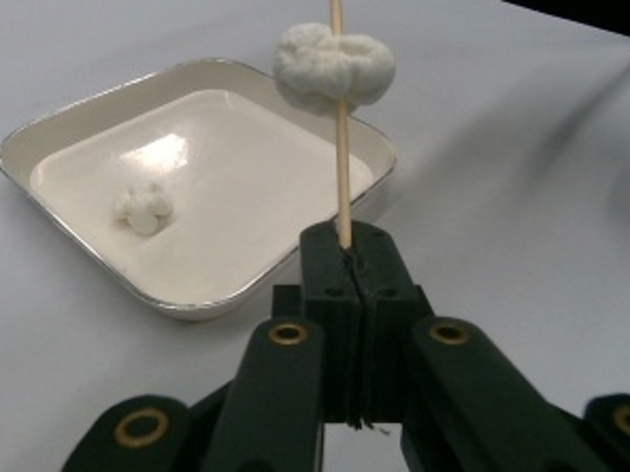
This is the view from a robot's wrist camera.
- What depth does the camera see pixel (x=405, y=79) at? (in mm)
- 331 millimeters.
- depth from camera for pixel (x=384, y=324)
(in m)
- 0.075 meters.
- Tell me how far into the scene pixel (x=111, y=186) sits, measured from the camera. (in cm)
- 21.9 centimeters.
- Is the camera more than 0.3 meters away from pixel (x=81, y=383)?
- Nope.
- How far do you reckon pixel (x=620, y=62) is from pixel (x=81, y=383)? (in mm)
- 446 millimeters.
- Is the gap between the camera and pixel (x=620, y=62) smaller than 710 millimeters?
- Yep.
